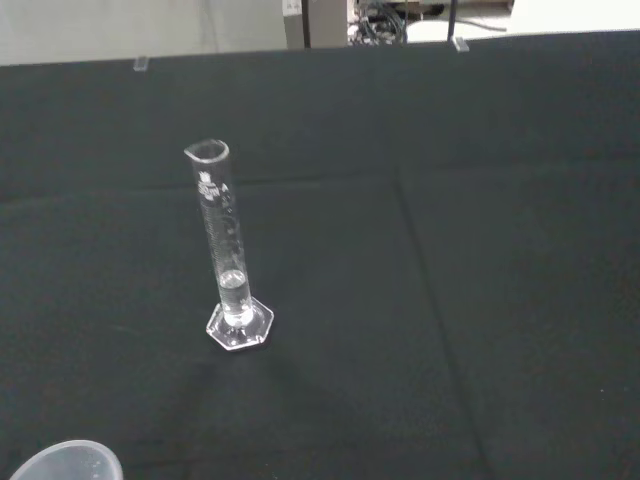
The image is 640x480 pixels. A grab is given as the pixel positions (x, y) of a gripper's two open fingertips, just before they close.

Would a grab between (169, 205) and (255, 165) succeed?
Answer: Yes

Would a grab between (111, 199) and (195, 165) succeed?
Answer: No

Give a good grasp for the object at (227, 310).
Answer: [[196, 204], [232, 165]]

